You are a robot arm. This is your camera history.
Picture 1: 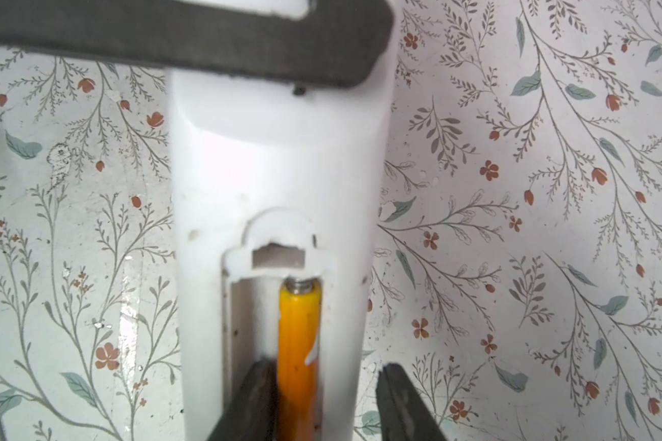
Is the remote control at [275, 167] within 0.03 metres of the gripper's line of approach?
no
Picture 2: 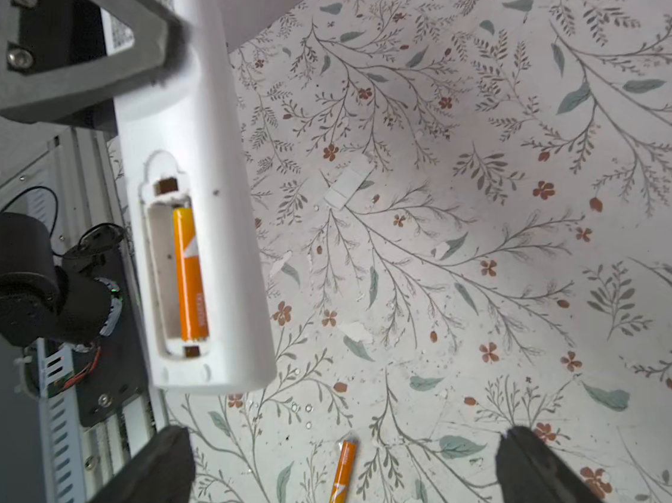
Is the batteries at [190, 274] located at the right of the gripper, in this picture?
no
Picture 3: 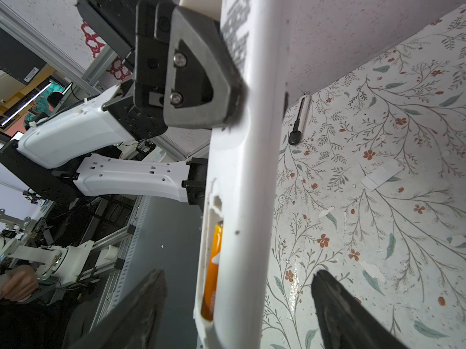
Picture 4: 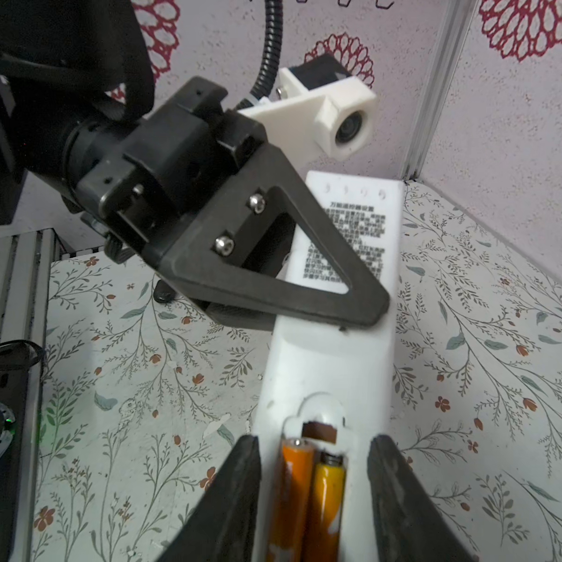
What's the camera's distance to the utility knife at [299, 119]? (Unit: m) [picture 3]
0.476 metres
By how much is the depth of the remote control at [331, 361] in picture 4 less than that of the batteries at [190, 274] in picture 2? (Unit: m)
0.024 metres
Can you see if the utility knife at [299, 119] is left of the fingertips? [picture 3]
no
